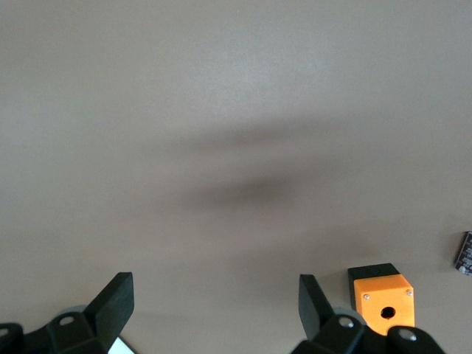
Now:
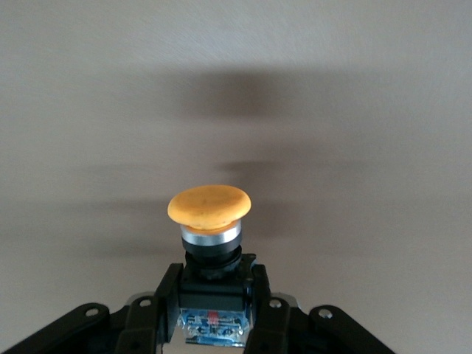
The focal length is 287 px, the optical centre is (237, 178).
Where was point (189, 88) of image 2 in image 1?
[336, 61]
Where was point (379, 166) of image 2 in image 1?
[443, 86]
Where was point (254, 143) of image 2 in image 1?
[371, 84]
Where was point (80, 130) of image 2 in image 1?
[278, 93]
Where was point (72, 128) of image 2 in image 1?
[274, 93]
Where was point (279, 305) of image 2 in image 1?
on the gripper
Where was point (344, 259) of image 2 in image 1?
[431, 148]
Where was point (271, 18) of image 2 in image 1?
[376, 18]
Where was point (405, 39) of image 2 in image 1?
[447, 15]
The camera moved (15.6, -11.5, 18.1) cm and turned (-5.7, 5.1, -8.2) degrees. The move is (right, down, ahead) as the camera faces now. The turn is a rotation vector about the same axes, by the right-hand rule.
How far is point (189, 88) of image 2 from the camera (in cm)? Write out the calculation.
In image 1: (336, 61)
Lens distortion: small
With the camera's turn undone = (336, 61) rotated by (5.7, -5.1, 8.2) degrees = (330, 44)
Shift in x = 330 - 189 = 141 px
Pixels from centre = 330 - 237 = 93 px
Depth = (focal length * move right - pixels from centre * move ahead) / shift = (287 * 15.6 - 93 * 18.1) / 141 = (4477.2 - 1683.3) / 141 = 2793.9 / 141 = 19.8 cm
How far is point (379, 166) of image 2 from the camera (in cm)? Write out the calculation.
In image 1: (443, 86)
Lens distortion: small
With the camera's turn undone = (443, 86) rotated by (5.7, -5.1, 8.2) degrees = (425, 88)
Shift in y = 88 - 166 = -78 px
Pixels from centre = 88 - 178 = -90 px
Depth = (focal length * move down - pixels from centre * move ahead) / shift = (287 * (-11.5) - (-90) * 18.1) / (-78) = (-3300.5 - (-1629)) / (-78) = -1671.5 / (-78) = 21.4 cm
